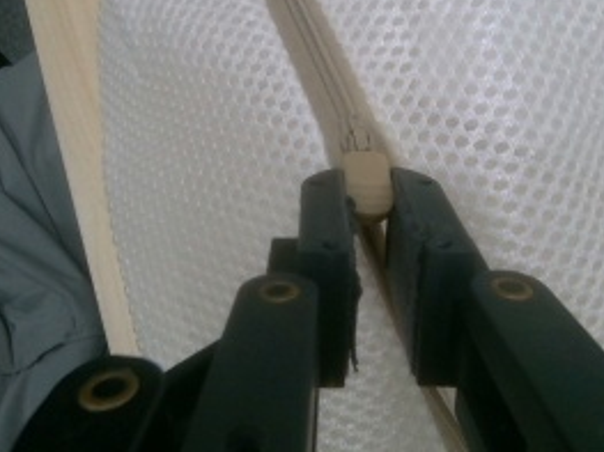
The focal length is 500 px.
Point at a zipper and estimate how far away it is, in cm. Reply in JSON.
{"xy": [357, 147], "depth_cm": 11.4}
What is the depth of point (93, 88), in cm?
19.7
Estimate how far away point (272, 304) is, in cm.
6.6
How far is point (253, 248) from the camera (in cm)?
11.4
